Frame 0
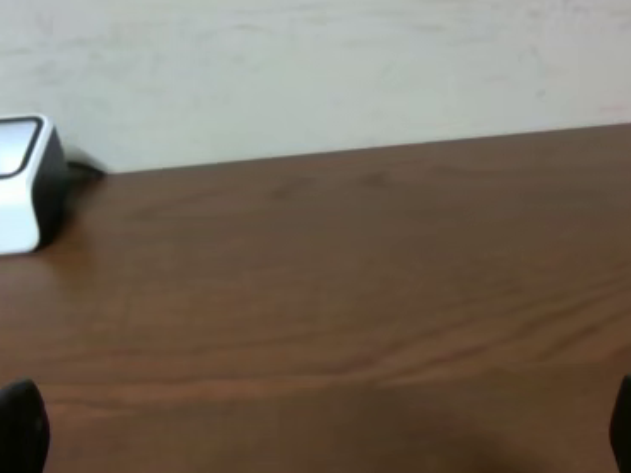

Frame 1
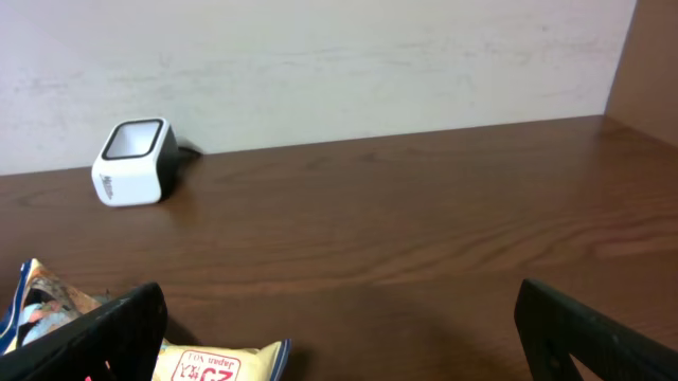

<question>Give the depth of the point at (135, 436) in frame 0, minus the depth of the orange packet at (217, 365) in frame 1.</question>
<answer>3.8 inches.</answer>
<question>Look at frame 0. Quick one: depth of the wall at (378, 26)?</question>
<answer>20.6 inches.</answer>
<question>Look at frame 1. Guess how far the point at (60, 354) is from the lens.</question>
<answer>2.4 inches.</answer>
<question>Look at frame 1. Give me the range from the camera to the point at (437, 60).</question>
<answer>20.8 inches.</answer>
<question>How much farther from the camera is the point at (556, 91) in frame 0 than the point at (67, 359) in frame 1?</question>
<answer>19.7 inches.</answer>
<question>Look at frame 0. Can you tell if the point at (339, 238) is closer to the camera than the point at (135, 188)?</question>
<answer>Yes.</answer>
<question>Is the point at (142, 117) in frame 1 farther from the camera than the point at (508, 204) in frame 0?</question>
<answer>Yes.</answer>
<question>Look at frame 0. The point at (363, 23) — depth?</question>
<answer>20.5 inches.</answer>
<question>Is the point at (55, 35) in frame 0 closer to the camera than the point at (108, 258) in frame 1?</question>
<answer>No.</answer>
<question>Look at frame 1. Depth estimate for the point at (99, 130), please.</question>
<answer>21.9 inches.</answer>
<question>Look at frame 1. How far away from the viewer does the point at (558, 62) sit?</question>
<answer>21.2 inches.</answer>
